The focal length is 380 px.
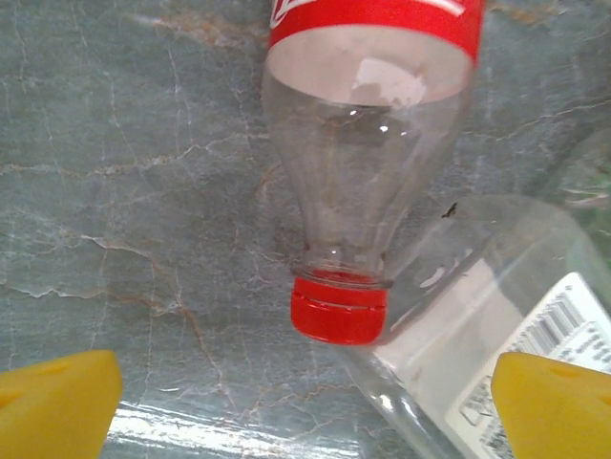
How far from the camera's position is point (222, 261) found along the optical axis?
142mm

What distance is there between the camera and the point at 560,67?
167mm

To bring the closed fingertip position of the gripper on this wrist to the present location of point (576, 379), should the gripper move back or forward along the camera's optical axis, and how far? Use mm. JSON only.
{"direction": "back", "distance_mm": 19}

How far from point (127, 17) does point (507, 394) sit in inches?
6.37

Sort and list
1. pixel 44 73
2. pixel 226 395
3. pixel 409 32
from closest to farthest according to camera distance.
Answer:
pixel 409 32 → pixel 44 73 → pixel 226 395

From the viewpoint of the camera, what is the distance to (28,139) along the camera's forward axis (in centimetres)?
12.5

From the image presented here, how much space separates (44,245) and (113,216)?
25 millimetres

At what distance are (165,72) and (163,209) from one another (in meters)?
0.049

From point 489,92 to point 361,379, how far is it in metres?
0.134

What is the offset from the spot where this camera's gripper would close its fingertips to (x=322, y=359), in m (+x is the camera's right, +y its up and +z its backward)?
(0.008, -0.018, -0.059)

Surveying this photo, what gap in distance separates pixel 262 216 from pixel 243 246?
0.043 ft

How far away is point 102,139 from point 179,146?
0.084ft

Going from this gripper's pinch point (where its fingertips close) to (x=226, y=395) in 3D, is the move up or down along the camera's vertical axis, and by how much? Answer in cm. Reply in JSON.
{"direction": "down", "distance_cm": 3.0}

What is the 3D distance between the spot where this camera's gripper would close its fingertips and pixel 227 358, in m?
0.061

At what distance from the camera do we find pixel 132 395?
138 mm

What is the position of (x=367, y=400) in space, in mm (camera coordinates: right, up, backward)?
(28, -72, -159)

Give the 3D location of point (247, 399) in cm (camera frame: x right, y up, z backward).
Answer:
(-2.1, -6.7, -14.8)

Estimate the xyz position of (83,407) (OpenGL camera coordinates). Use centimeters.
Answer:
(-4.7, -3.8, -8.0)

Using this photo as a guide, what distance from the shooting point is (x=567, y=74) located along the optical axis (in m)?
0.168

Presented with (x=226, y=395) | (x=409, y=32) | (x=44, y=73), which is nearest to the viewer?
(x=409, y=32)

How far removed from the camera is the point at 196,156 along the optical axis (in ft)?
0.450

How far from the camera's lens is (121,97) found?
13.1 cm

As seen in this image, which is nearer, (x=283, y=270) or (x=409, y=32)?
(x=409, y=32)

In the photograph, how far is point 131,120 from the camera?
132mm

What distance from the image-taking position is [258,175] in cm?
14.2

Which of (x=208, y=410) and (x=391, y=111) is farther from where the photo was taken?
(x=208, y=410)
